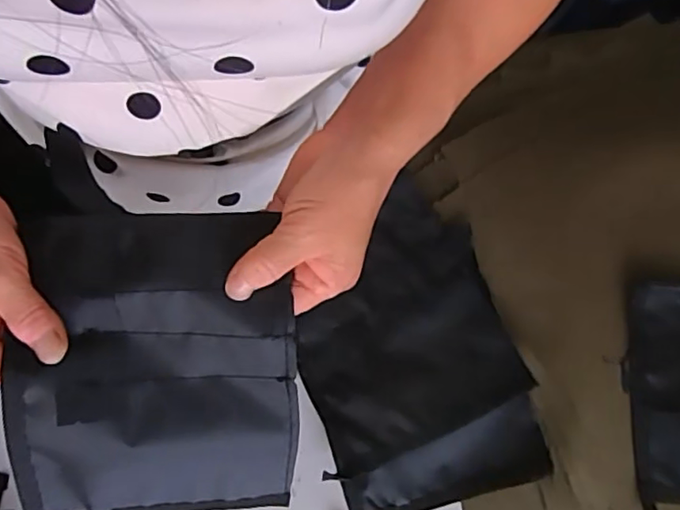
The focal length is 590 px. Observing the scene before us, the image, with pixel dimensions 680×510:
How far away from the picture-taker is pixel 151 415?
32.0 cm

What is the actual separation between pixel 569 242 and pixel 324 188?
0.828 feet

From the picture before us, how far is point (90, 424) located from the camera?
1.012 ft

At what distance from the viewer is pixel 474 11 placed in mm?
321

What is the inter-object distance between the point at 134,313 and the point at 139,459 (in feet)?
0.27

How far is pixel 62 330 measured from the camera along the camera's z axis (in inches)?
12.03

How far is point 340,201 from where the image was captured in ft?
0.99

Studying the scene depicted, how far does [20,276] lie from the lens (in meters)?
0.29

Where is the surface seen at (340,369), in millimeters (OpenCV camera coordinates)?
(-2, 89, 467)

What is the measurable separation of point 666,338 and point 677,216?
0.319 ft

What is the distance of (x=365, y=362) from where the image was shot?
1.534ft

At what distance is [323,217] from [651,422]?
12.19 inches

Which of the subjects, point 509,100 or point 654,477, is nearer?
point 654,477

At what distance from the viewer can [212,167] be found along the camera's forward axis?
0.39m

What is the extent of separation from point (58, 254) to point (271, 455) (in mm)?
168

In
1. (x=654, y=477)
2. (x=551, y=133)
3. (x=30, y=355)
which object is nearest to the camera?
(x=30, y=355)

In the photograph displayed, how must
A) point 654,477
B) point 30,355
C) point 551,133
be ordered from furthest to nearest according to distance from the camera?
point 551,133 → point 654,477 → point 30,355

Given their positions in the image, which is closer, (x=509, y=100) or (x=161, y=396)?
(x=161, y=396)

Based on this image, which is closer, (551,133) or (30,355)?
(30,355)

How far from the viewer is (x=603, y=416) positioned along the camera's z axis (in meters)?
0.46

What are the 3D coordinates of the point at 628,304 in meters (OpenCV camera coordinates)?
(0.216, 0.036, 0.468)

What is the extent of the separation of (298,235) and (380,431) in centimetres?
21.1

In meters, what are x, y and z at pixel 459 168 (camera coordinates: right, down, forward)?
(0.098, -0.074, 0.501)
